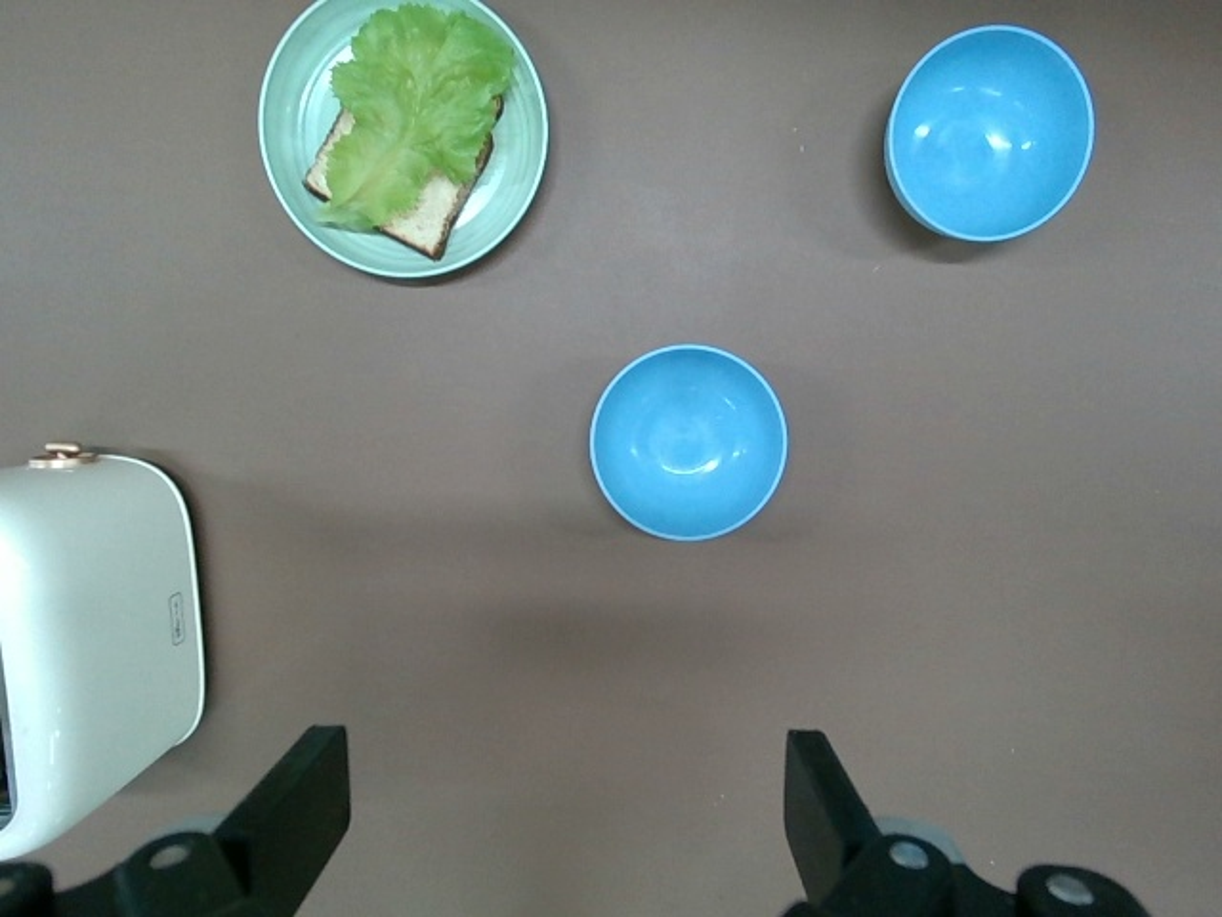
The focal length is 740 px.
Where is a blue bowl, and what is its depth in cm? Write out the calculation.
Pixel: (990, 128)
Endpoints: (893, 109), (1090, 158)
Span in the image = sqrt((1090 - 893)^2 + (158 - 109)^2) = 203 px
Actual span ≈ 12.9 cm
Depth = focal length * actual span / span in the image = 740 * 12.9 / 203 = 47.0 cm
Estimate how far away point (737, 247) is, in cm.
53.3
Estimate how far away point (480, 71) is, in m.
0.492
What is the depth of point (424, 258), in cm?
52.6
